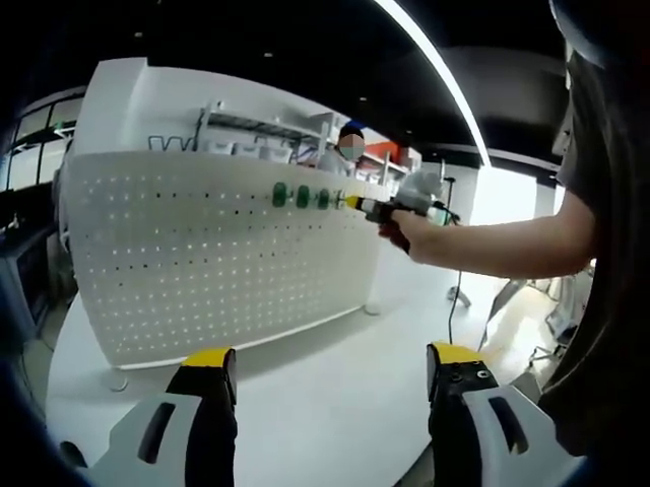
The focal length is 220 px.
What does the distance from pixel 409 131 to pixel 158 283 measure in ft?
15.44

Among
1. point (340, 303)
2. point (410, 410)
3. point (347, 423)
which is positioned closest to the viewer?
point (347, 423)

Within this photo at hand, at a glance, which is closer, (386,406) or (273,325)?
(386,406)

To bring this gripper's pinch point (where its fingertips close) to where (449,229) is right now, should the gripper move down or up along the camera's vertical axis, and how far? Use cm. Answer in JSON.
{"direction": "up", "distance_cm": 7.8}

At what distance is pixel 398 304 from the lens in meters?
0.70

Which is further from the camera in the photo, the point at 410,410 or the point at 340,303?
the point at 340,303

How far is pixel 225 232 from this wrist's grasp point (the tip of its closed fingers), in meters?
0.26

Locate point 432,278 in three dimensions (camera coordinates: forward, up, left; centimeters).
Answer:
(102.0, -15.9, -53.5)

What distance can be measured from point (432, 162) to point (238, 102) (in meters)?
4.90

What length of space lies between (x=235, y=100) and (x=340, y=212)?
2762mm

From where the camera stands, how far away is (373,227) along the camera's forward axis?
0.58 metres

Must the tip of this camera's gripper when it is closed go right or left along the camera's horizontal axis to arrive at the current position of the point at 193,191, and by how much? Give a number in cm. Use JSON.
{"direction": "left", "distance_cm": 19.5}

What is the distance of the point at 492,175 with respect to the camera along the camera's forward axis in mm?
4053

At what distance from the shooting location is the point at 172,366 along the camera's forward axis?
0.924ft

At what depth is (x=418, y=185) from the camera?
0.33 metres

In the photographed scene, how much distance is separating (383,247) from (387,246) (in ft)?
0.23

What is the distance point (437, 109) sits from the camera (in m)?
2.67

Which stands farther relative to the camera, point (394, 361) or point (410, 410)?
point (394, 361)

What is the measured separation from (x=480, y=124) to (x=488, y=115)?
1.304 feet

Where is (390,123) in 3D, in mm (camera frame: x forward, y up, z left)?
(3531, 2393, -1186)

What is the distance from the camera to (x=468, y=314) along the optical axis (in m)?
0.67

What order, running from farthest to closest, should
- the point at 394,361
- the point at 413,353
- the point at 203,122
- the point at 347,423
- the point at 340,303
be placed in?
1. the point at 203,122
2. the point at 340,303
3. the point at 413,353
4. the point at 394,361
5. the point at 347,423

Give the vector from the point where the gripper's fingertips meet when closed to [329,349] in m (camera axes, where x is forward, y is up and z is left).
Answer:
(0.325, -0.179, -0.004)

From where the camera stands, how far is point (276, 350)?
1.362ft

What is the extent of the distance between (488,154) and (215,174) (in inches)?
215.06

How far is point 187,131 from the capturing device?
6.215ft

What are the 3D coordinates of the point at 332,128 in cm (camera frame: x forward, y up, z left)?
(267.9, 166.3, -5.4)
